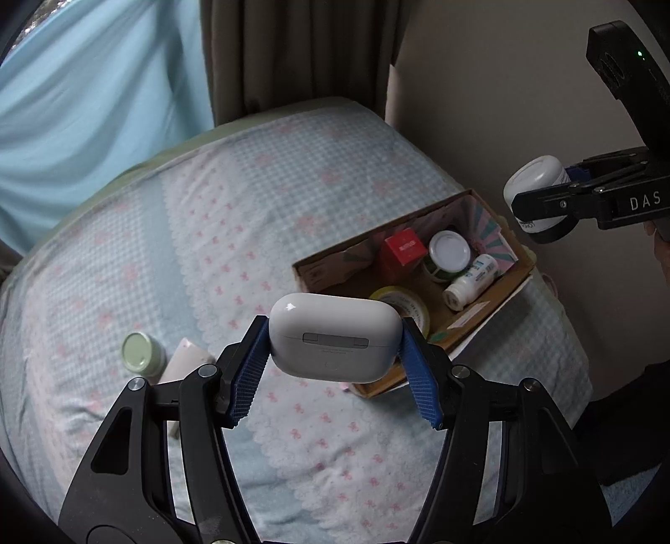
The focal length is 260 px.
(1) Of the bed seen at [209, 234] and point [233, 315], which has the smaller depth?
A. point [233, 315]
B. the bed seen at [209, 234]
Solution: A.
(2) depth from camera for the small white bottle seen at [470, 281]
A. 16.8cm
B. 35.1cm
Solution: B.
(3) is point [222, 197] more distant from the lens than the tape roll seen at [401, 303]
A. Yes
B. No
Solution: A.
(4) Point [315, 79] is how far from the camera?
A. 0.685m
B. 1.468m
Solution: A.
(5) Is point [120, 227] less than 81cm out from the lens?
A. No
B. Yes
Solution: B.
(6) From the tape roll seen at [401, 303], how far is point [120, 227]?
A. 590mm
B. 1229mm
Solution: A.
